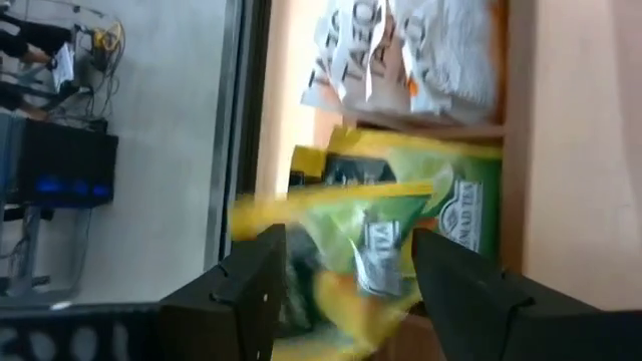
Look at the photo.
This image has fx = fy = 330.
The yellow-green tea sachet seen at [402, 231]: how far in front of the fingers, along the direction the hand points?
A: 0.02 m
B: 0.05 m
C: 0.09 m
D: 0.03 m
A
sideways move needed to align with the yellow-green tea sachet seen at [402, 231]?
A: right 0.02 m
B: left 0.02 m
A
